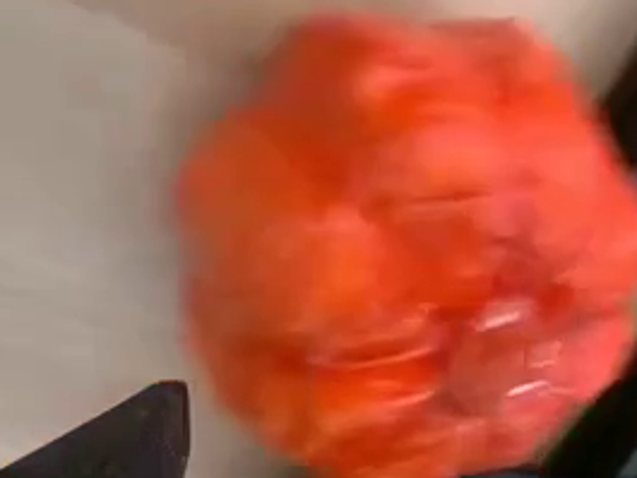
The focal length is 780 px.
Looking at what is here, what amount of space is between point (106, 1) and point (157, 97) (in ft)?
0.057

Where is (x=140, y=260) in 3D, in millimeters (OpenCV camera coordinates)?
(-33, 4, 150)

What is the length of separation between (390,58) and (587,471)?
0.148m

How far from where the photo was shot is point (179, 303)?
15.6 cm

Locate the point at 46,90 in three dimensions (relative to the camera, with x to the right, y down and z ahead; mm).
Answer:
(-44, -24, 131)

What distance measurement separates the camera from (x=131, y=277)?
0.493ft

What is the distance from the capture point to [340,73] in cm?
10.4

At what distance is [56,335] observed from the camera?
151 mm

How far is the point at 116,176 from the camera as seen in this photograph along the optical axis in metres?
0.141

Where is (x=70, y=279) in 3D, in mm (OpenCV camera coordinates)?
(-46, 8, 147)

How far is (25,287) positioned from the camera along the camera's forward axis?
14.5cm

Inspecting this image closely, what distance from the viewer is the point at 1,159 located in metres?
0.134

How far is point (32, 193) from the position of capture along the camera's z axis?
0.452ft

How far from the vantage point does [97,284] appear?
14.9 centimetres
